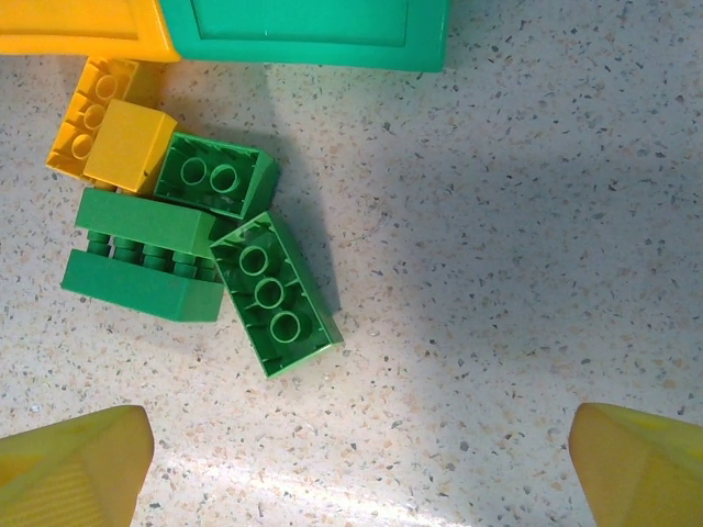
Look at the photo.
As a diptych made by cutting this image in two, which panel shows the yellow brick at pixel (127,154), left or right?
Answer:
left
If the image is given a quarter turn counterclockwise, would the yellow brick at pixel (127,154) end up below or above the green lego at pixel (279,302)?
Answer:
below
